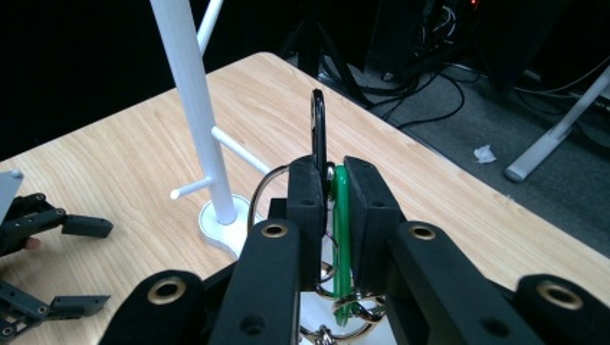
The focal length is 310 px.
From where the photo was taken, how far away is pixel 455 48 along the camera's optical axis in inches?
65.37

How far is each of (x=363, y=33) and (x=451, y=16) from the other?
56.2 centimetres

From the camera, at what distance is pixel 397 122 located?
4.799 feet

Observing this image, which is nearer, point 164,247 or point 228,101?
point 164,247

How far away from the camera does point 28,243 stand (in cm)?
28.8

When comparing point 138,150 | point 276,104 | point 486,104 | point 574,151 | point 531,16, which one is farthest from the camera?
point 486,104

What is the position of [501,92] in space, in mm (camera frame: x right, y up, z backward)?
(875, 354, -1380)

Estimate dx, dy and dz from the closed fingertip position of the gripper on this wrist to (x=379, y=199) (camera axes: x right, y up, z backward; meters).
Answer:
(0.010, 0.000, 0.031)

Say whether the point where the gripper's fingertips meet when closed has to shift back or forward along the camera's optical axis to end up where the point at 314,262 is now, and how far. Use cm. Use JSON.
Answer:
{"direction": "back", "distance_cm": 3.0}

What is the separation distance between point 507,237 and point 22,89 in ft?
3.52

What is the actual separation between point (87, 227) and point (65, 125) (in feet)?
2.60

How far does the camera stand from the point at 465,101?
5.152ft

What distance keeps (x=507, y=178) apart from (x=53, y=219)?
142.8 centimetres

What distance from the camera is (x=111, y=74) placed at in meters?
0.92

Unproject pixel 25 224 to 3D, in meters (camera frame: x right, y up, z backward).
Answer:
(-0.239, -0.045, -0.266)

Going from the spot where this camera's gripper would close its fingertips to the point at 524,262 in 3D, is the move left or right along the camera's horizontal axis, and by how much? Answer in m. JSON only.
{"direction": "right", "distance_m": 0.215}

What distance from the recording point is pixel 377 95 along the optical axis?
1.56 metres

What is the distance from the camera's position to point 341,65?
1.44 metres

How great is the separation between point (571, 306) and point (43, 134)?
1144 mm

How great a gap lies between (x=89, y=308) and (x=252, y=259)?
0.900ft

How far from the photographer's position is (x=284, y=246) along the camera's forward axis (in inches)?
2.66

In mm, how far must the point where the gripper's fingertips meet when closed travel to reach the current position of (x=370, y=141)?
328

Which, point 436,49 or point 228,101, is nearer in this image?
point 228,101

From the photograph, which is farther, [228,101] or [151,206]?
[228,101]

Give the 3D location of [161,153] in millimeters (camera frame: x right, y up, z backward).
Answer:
(-185, 25, -405)

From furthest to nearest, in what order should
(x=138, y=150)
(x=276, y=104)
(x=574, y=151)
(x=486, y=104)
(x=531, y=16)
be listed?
(x=486, y=104), (x=574, y=151), (x=531, y=16), (x=276, y=104), (x=138, y=150)

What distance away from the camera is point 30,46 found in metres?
0.75
